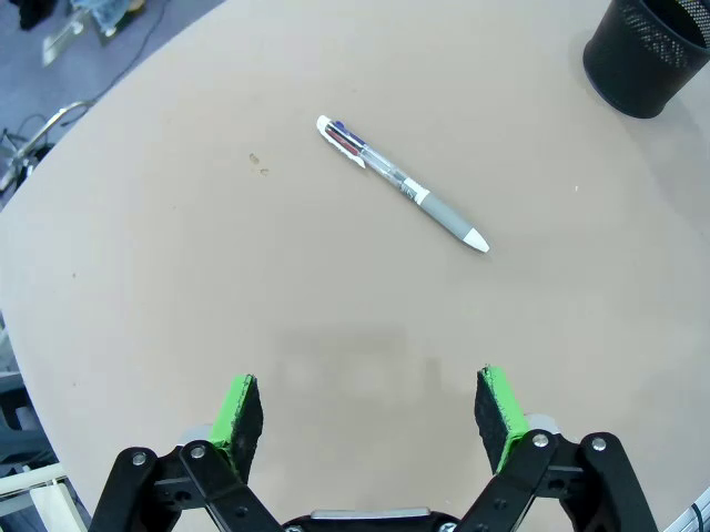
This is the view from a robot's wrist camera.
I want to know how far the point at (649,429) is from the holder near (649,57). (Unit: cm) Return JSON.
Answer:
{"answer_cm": 24.6}
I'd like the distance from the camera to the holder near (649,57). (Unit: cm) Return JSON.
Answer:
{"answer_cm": 17.2}
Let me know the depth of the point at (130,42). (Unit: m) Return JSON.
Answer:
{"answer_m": 1.623}
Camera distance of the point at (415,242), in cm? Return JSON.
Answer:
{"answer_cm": 24.8}
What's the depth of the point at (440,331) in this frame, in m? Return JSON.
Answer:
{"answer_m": 0.240}
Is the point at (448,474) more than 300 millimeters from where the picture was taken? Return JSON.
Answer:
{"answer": false}
